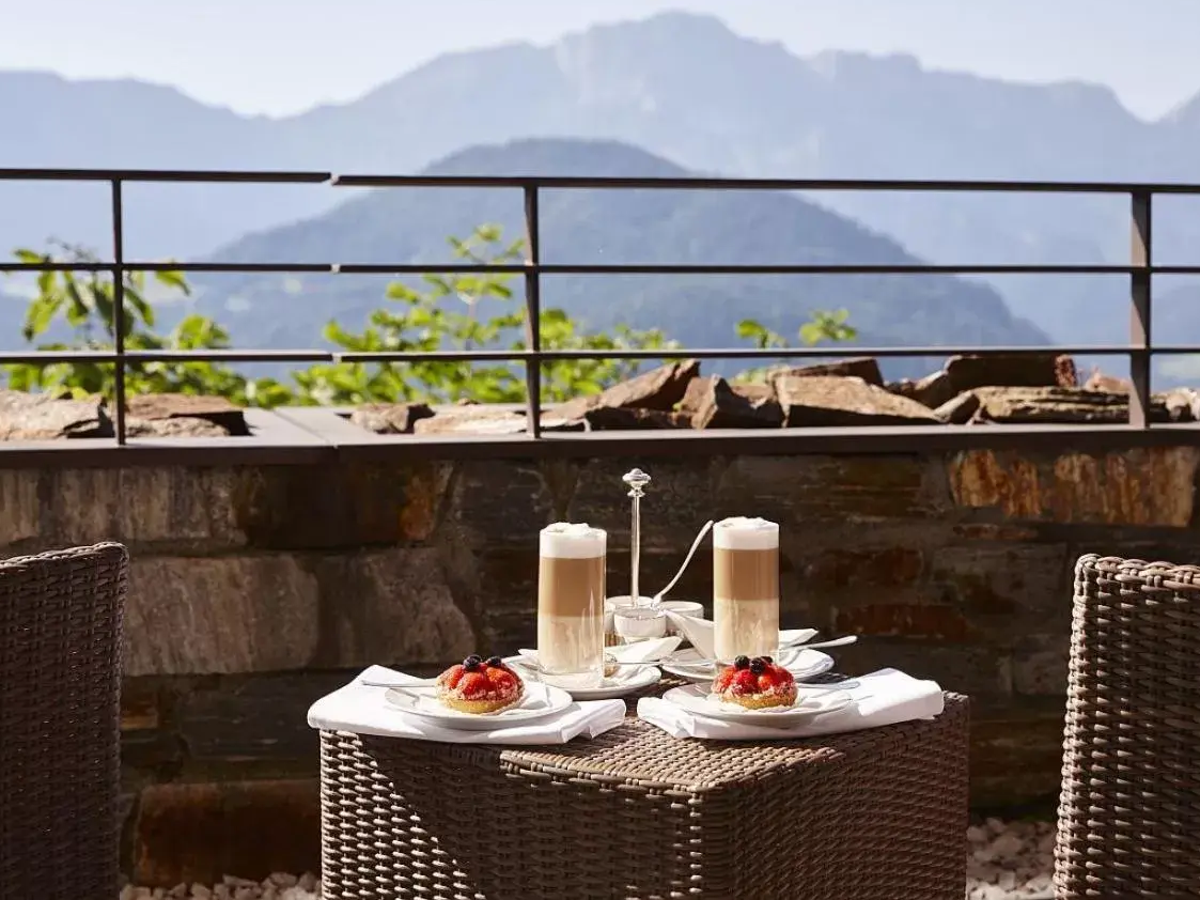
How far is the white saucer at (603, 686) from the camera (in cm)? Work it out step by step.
Opposite edges: (510, 664), (662, 674)
Actual size ≈ 18.8 cm
Size in pixels = √((662 − 510)² + (674 − 664)²) = 152 px
Focal length ≈ 1580 px
Distance from the camera = focal length × actual size ÷ size in pixels = 1580 × 18.8 ÷ 152 = 195.4 cm
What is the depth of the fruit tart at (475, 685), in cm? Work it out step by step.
Opposite edges: (436, 685), (524, 685)
Actual size ≈ 9.9 cm
Size in pixels = 524 − 436 = 88 px
Distance from the camera = focal length × actual size ÷ size in pixels = 1580 × 9.9 ÷ 88 = 177.8 cm
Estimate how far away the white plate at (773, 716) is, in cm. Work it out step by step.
Opposite edges: (662, 698), (852, 702)
Actual size ≈ 21.3 cm
Size in pixels = √((852 − 662)² + (702 − 698)²) = 190 px
Distance from the camera = focal length × actual size ÷ size in pixels = 1580 × 21.3 ÷ 190 = 177.1 cm
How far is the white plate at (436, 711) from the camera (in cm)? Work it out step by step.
Opposite edges: (387, 703), (573, 702)
Actual size ≈ 21.3 cm
Size in pixels = √((573 − 387)² + (703 − 702)²) = 186 px
Distance from the camera = focal length × actual size ÷ size in pixels = 1580 × 21.3 ÷ 186 = 180.9 cm
